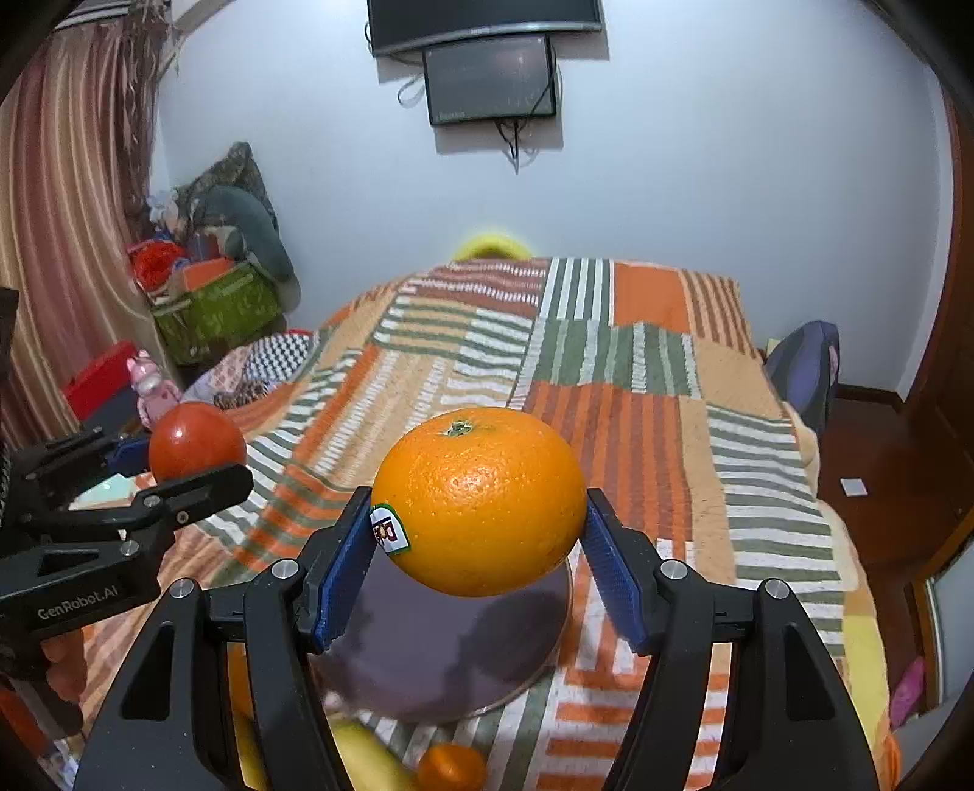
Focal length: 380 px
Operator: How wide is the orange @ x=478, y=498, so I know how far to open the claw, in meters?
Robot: Best guess: 0.057 m.
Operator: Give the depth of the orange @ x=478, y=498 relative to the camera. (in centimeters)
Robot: Roughly 8.7 cm from the viewpoint.
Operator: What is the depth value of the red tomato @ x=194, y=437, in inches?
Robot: I'd estimate 4.8 in.
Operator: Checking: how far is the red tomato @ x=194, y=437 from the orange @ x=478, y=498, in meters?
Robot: Straight line: 0.122 m.
